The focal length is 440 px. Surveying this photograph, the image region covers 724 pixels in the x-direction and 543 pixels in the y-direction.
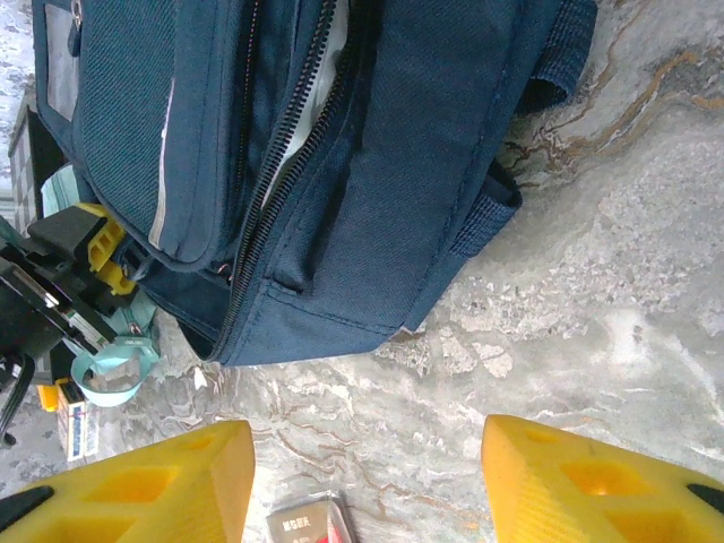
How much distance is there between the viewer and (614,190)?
136 mm

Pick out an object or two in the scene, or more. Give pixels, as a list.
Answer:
- zipper (283,147)

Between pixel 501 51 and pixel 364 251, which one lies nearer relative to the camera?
pixel 501 51

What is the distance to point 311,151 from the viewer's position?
12.4 cm

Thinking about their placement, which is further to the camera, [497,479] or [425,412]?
[425,412]

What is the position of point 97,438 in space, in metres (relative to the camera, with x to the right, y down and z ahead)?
(-0.338, 0.212, 0.557)

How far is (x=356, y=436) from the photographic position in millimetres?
224

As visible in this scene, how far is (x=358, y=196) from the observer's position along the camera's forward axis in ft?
0.43

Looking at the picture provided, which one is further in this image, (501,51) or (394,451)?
(394,451)

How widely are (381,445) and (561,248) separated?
0.12m

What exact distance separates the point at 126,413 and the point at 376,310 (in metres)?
0.44

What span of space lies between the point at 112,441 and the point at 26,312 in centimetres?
30.2

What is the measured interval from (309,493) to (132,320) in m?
0.23

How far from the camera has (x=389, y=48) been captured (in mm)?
114

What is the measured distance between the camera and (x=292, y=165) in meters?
0.12

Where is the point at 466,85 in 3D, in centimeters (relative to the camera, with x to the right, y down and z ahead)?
(2.7, -4.9, 11.6)

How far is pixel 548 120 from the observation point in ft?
0.49

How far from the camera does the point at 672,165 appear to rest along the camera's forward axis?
12.6 centimetres
